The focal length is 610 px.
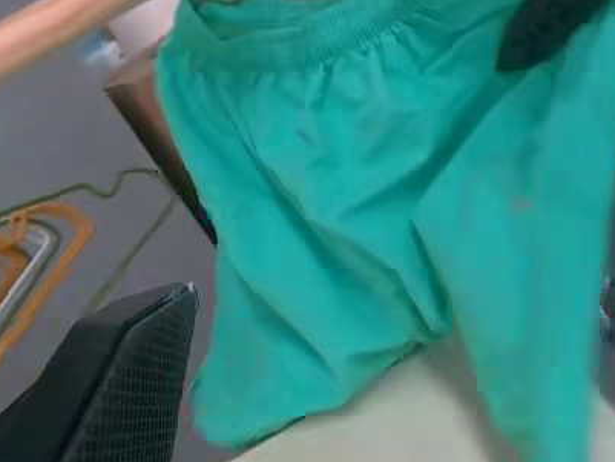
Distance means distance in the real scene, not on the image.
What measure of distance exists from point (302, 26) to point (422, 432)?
259mm

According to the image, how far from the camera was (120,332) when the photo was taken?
7.9cm

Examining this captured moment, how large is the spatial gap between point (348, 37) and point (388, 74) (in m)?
0.030

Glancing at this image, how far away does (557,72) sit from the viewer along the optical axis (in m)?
0.287

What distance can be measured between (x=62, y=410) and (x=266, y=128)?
30.6cm

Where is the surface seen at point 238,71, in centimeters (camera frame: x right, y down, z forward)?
(-4.0, -9.3, 36.0)

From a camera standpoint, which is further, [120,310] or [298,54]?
[298,54]

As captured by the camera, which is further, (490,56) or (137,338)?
(490,56)

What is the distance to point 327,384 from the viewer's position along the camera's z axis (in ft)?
1.350

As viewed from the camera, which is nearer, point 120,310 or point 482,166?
point 120,310

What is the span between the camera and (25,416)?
0.217 feet

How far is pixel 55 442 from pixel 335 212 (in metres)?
0.294

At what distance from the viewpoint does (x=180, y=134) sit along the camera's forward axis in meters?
0.367

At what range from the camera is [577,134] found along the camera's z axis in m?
0.265

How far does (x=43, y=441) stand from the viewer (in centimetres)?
6.3

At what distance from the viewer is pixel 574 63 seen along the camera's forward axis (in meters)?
0.273

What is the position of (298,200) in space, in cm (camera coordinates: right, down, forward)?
(-0.5, -1.8, 36.5)
